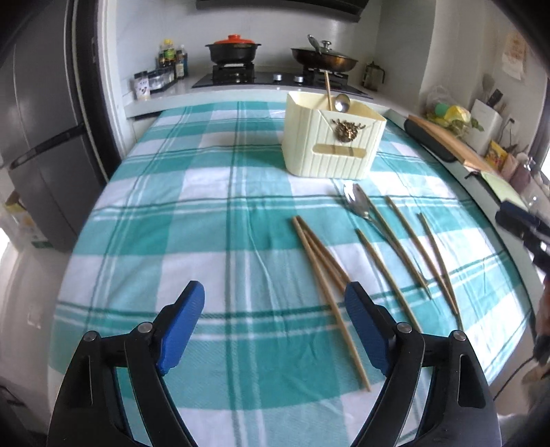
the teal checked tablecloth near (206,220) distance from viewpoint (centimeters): 28.1
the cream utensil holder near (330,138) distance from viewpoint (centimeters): 30.6
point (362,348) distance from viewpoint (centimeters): 17.8
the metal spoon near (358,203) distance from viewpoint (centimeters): 31.1
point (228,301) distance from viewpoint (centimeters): 20.9
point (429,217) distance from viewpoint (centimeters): 32.6
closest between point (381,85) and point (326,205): point (326,205)
